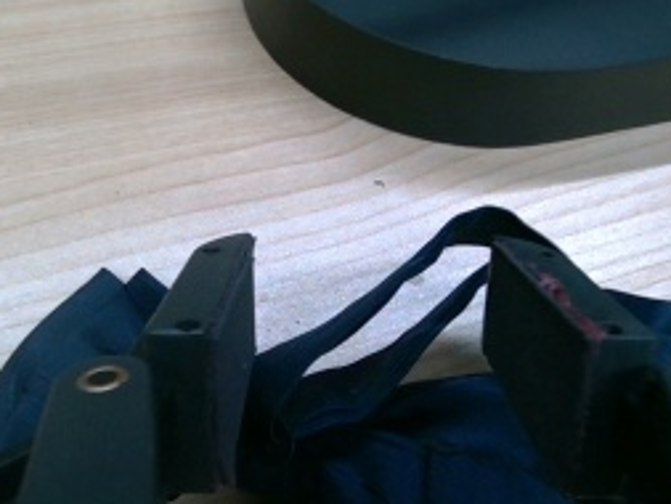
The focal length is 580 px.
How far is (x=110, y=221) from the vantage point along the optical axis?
146mm

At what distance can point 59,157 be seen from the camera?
15.4 cm

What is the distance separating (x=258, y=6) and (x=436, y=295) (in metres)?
0.103

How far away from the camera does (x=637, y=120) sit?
0.174 meters

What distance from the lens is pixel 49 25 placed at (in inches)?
7.10

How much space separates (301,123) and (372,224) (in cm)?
3.9

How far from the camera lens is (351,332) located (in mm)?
134

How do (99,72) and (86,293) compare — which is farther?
(99,72)

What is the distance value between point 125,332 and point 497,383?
0.070 metres

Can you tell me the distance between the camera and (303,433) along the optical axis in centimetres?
9.4

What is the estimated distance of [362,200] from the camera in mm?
156

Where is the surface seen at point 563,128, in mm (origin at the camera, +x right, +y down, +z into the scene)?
(65, -35, 166)

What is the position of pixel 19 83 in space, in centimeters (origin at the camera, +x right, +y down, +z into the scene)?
(-9.4, -5.0, 16.7)

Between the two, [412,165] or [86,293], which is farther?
[412,165]

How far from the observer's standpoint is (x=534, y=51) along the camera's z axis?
0.191m

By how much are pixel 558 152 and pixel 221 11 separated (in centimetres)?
11.7

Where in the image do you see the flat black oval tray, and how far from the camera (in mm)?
(550, 78), 146 mm

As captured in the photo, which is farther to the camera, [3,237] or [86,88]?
[86,88]
